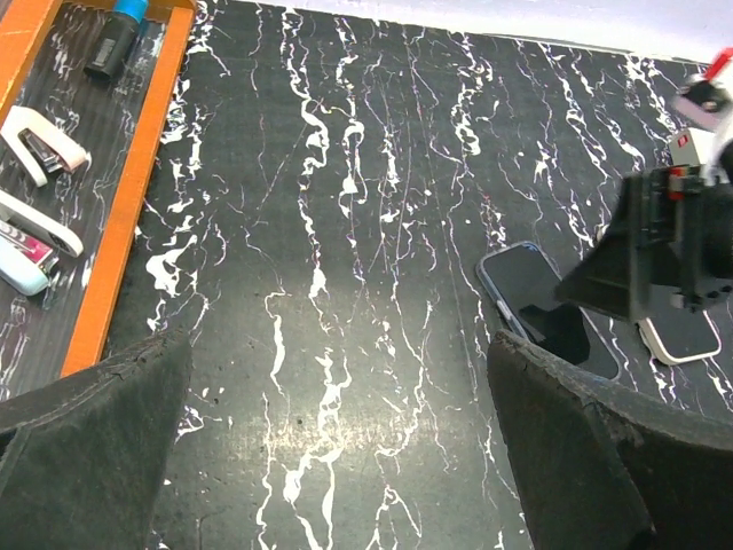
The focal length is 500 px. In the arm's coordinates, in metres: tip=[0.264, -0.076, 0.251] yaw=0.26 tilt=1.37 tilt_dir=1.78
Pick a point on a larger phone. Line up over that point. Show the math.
Larger phone: pixel (514, 272)
Where the gripper would land: (266, 455)
Offset right in the picture: about 0.221 m
Offset up in the picture: about 0.172 m
Picture right, in the arm's axes = (cos(yaw), sin(yaw)) = (cos(0.26), sin(0.26)) = (0.966, 0.257)
Picture up, in the arm's axes = (-sin(yaw), cos(yaw)) = (-0.257, 0.966)
Move = offset right * picture right + offset up * picture up = 0.221 * (0.966, 0.257) + 0.172 * (-0.257, 0.966) = (0.169, 0.223) m
Target = tip + move = (0.264, -0.076) + (0.169, 0.223) = (0.433, 0.147) m
Length of the move = sqrt(0.169^2 + 0.223^2) = 0.280 m
Lined up before the move (within 0.02 m)? 0.280 >= 0.02, so no
